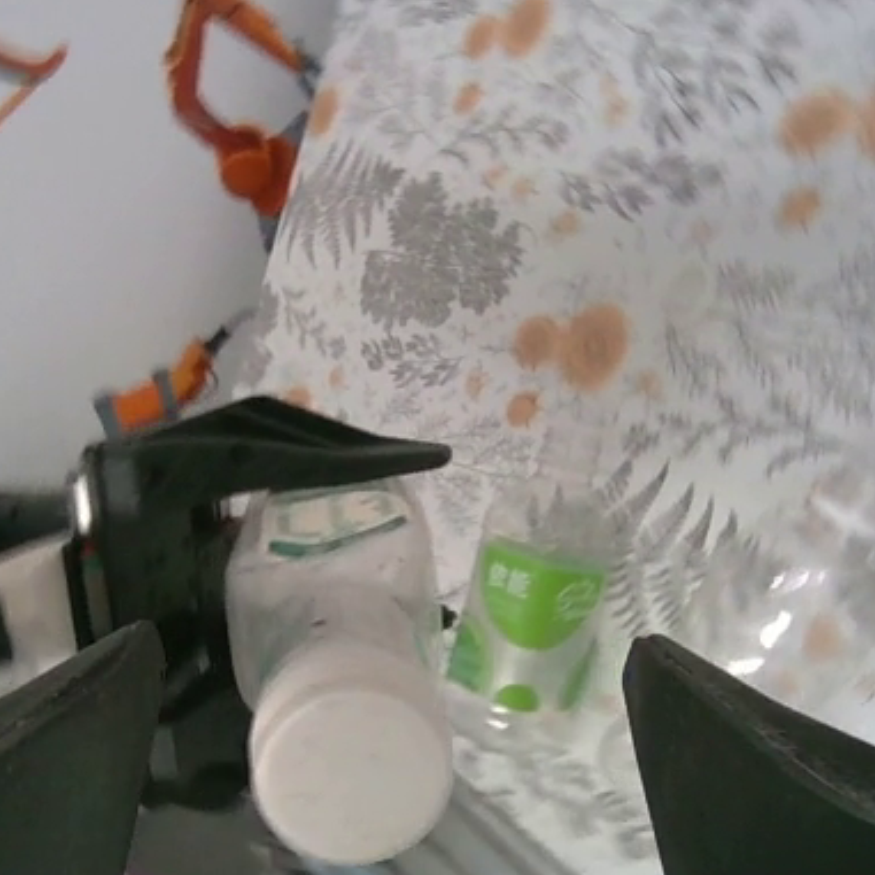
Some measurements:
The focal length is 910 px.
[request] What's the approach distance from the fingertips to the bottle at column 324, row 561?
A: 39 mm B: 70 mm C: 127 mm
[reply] B
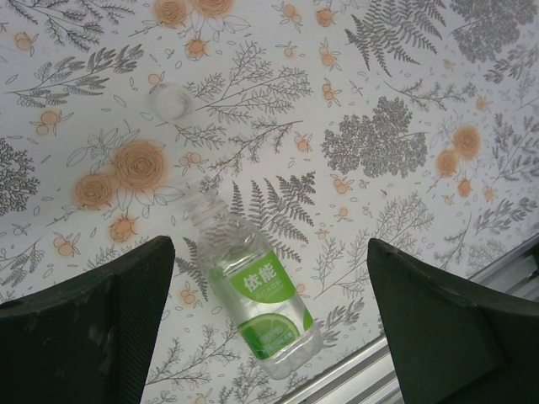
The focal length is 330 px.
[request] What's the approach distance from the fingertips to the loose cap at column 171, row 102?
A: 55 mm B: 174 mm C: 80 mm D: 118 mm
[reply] B
